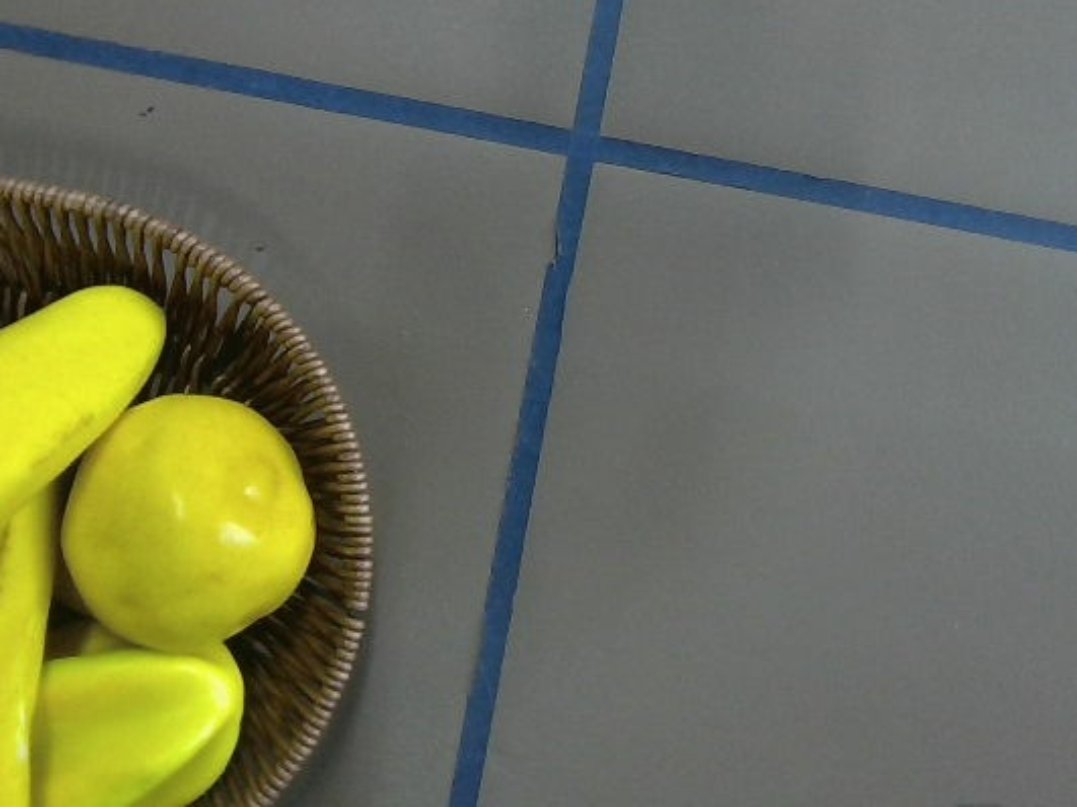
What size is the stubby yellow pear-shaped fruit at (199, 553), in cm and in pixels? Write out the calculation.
Physical size ≈ 7.3 cm
Edges: (138, 407), (232, 633)
Size in pixels = √((232 − 138)² + (633 − 407)²) = 245 px
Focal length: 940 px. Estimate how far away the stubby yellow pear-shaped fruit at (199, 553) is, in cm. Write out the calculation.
Depth = focal length × physical size ÷ size in pixels = 940 × 7.3 ÷ 245 = 28.0 cm
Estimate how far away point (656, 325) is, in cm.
34.9
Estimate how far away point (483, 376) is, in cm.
34.4
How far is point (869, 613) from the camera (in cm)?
34.9
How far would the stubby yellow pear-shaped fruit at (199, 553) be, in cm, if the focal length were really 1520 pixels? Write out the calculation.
Depth = focal length × physical size ÷ size in pixels = 1520 × 7.3 ÷ 245 = 45.3 cm
